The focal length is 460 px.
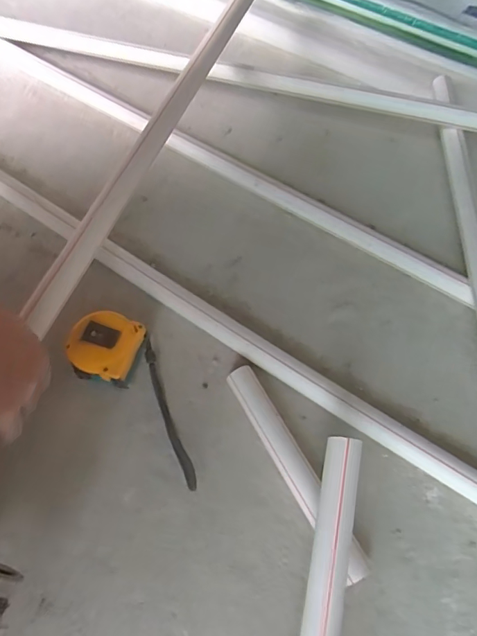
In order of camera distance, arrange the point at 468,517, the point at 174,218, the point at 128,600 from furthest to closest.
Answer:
the point at 174,218 → the point at 468,517 → the point at 128,600

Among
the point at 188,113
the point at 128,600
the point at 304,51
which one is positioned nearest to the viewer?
the point at 128,600

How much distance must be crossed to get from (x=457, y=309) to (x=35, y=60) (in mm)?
658

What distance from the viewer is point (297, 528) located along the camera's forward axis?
0.39 m

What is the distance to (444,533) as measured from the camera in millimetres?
389

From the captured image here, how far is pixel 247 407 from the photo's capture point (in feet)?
1.38

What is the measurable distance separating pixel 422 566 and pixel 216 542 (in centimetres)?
17.1

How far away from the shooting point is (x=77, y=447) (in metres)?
0.41

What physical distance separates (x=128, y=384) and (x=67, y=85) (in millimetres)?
467

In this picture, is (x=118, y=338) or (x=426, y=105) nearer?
(x=118, y=338)

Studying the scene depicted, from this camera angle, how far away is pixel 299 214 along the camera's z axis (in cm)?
54.6

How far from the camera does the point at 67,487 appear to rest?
393 mm

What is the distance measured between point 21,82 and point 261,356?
0.55 meters

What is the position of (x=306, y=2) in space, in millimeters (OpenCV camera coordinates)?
(109, -506, 731)

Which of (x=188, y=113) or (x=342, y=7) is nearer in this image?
(x=188, y=113)

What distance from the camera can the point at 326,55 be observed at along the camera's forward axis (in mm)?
689

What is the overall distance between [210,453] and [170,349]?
0.11m

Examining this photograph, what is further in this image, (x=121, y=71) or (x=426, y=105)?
(x=121, y=71)

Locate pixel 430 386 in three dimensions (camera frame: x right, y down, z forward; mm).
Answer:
(190, 68, 451)

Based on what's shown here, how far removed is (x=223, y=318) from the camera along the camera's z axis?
45.4cm

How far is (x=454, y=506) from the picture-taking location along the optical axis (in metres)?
0.40

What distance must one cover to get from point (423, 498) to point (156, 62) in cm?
60.9

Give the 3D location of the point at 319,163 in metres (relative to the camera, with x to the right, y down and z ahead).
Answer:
(0.108, -0.206, 0.606)
